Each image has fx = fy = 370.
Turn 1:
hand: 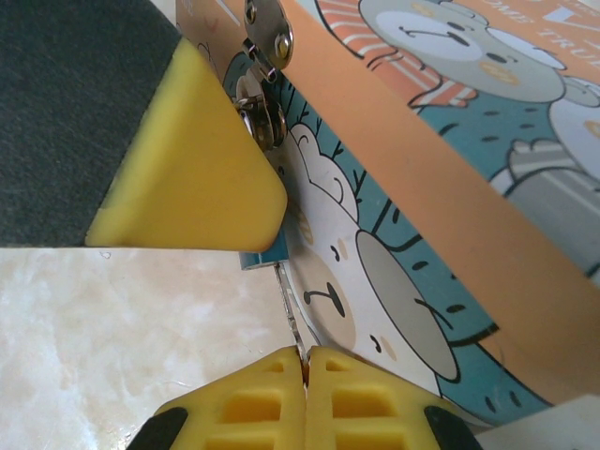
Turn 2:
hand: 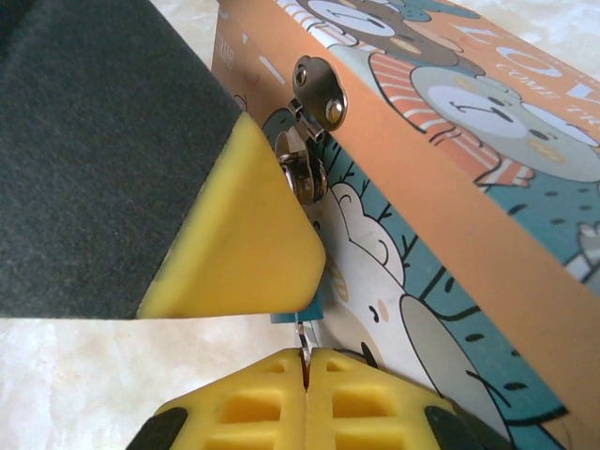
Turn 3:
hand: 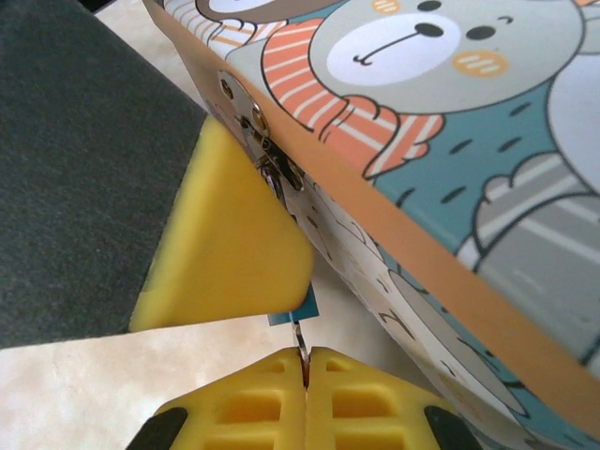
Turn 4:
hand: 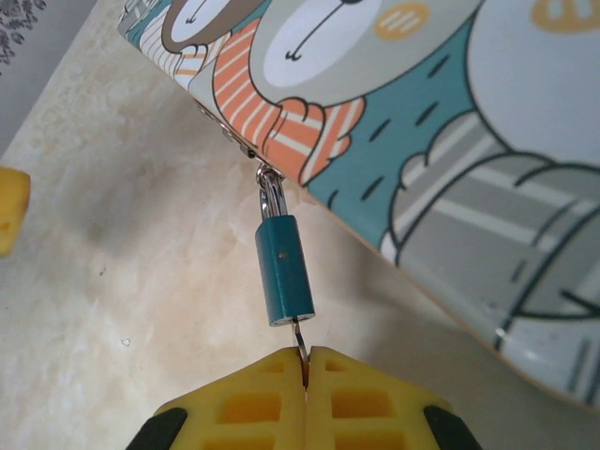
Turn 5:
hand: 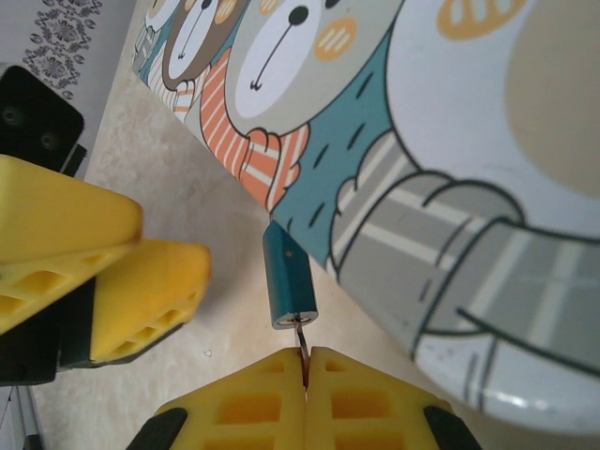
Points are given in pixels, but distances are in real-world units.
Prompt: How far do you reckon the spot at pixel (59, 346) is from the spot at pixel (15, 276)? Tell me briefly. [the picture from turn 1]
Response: Close to 5.8 centimetres.

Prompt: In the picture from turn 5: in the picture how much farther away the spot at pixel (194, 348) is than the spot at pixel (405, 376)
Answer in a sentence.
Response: The spot at pixel (194, 348) is farther by 9.0 centimetres.

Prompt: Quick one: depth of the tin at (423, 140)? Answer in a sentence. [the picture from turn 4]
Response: That's 4.0 centimetres.

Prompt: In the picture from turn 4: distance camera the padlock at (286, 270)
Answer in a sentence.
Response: The depth is 8.6 centimetres.

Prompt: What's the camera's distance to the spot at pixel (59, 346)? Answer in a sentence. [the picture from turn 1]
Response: Its depth is about 18.4 centimetres.

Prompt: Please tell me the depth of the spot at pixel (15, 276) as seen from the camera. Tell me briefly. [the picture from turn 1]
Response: Looks like 20.9 centimetres.

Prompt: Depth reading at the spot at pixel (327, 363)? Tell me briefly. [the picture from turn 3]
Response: 8.2 centimetres, roughly.

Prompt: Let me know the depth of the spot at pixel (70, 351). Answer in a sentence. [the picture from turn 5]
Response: That's 15.5 centimetres.

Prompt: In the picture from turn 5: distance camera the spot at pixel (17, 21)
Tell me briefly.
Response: Roughly 51.9 centimetres from the viewpoint.

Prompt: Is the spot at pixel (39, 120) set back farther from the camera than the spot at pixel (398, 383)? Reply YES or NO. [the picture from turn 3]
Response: NO

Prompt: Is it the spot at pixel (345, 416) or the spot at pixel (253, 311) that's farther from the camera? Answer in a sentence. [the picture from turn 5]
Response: The farther one is the spot at pixel (253, 311).

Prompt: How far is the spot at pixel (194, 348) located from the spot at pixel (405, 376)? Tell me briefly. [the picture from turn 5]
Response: Around 12.8 centimetres, point to point.

